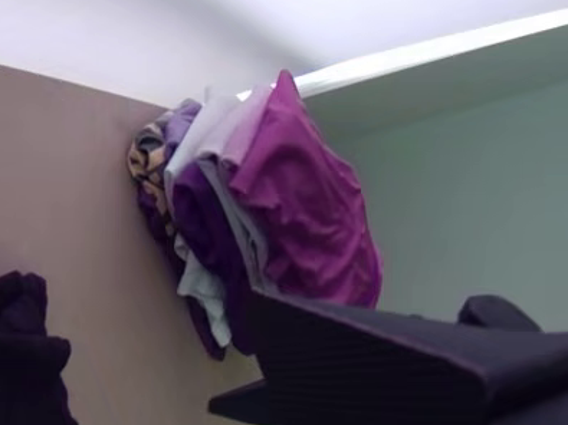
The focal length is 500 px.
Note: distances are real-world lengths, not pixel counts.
* **the point at column 39, row 131 / the point at column 426, row 290 distance:** 174.4 cm
* **the point at column 141, row 61 camera range:** 60.8 cm
* **the point at column 423, row 145 depth value:** 190.0 cm
* **depth to the point at column 62, row 315:** 41.9 cm
* **lens-to-point at column 426, row 290 distance:** 191.9 cm
* **the point at column 426, row 66 z distance from camera:** 105.3 cm
* **Euclidean distance the point at column 423, row 145 to the point at column 141, row 61:** 149.1 cm
